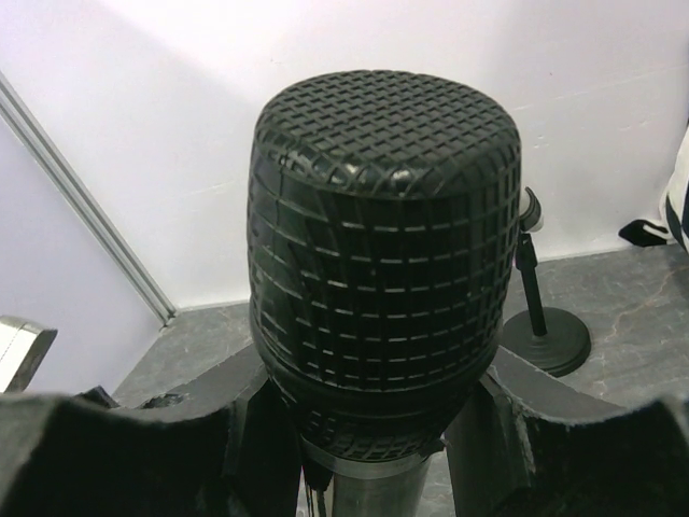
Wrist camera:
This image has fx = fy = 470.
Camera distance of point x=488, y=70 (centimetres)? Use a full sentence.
Along the camera's viewing axis, point x=488, y=70 is 60.1 centimetres out.

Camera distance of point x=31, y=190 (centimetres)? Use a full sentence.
Along the camera's viewing axis, point x=31, y=190 is 86.0 centimetres out.

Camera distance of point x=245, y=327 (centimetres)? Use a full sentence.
Along the camera's viewing axis, point x=245, y=327 is 86.8 centimetres out.

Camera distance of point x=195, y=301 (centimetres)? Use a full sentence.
Along the camera's viewing axis, point x=195, y=301 is 103.6 centimetres out.

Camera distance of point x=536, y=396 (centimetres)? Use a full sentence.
Along the camera's viewing axis, point x=536, y=396 is 7.1 centimetres out.

